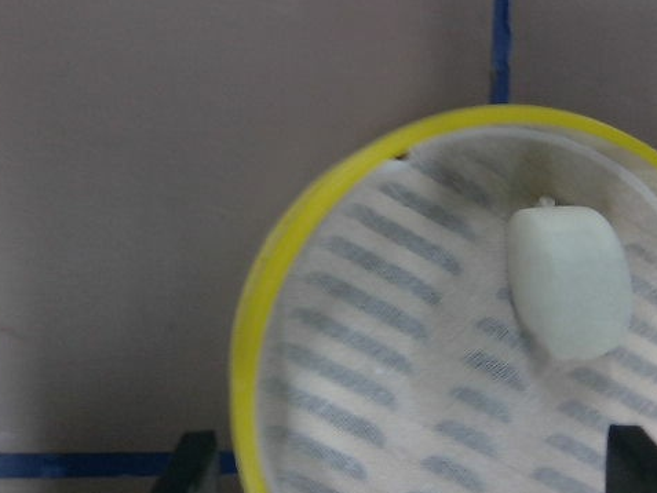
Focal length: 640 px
Q1. What depth would a depth sensor at the camera report for point 141,376?
A1. 28 cm

Q2. Estimate the distance between the camera and point 641,281.
A2. 28 cm

Q3. Are the camera and point 6,368 less than 16 cm apart?
A3. no

